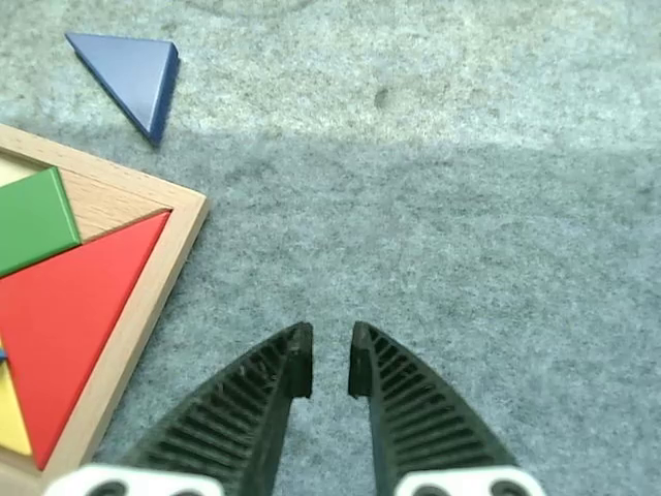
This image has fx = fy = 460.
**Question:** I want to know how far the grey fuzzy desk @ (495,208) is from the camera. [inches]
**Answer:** Roughly 7.5in.

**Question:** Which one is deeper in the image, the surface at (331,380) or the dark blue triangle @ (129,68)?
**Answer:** The dark blue triangle @ (129,68) lies farther out.

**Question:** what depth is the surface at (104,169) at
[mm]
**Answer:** Looks like 180mm.

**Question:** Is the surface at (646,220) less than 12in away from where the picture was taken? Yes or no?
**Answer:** yes

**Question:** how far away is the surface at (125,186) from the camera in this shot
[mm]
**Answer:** About 178mm from the camera.

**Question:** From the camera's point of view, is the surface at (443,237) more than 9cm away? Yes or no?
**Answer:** yes

